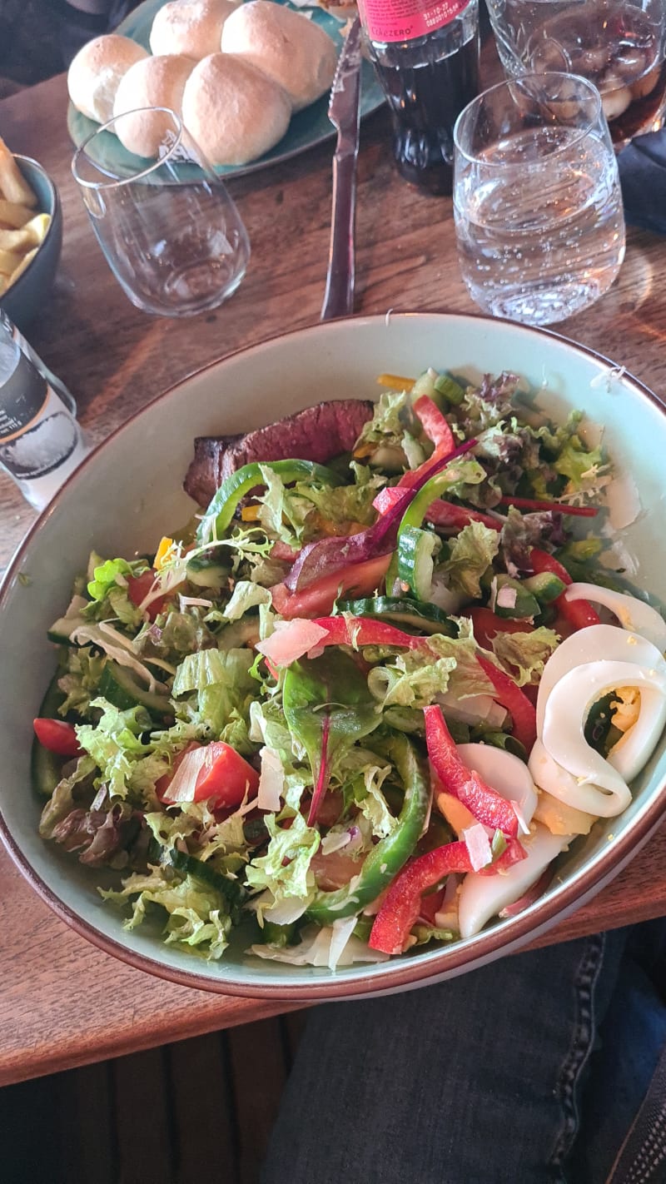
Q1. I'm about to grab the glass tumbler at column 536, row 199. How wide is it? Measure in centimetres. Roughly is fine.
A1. Approximately 7 centimetres.

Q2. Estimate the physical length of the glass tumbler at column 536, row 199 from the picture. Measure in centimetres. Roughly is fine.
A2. Estimated 11 centimetres.

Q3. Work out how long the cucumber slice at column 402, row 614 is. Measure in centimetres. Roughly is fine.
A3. Roughly 4 centimetres.

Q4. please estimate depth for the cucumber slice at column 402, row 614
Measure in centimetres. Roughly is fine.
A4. It's roughly 43 centimetres from the lens.

